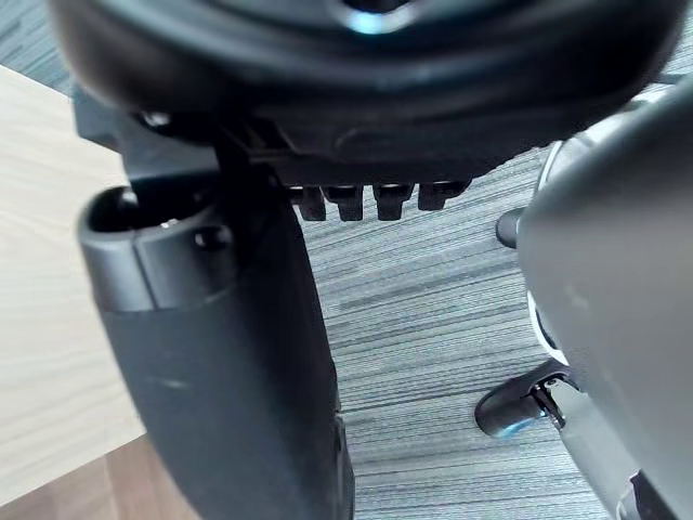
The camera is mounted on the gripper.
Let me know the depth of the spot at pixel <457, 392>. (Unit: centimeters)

That's 57.4 centimeters.

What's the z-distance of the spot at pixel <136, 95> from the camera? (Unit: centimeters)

The depth is 4.6 centimeters.

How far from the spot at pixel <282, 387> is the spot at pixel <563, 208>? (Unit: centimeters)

Straight line: 10.3 centimeters.

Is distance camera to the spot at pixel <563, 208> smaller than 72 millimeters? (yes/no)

No

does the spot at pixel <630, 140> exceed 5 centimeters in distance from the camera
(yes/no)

Yes

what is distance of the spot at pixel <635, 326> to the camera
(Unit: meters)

Somewhere near 0.086 meters.

